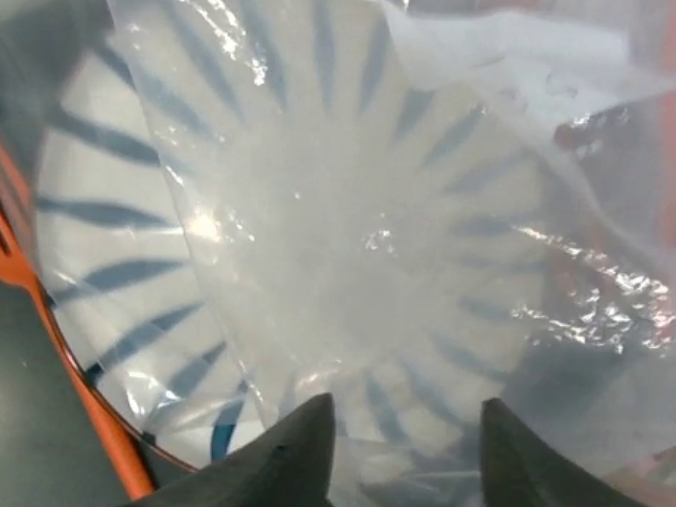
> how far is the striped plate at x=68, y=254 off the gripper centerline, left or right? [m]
left by 0.112 m
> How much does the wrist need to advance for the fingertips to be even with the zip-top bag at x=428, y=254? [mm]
108 mm
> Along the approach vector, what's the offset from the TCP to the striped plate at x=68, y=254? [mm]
60 mm
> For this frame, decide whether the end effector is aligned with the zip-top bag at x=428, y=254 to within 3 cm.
no
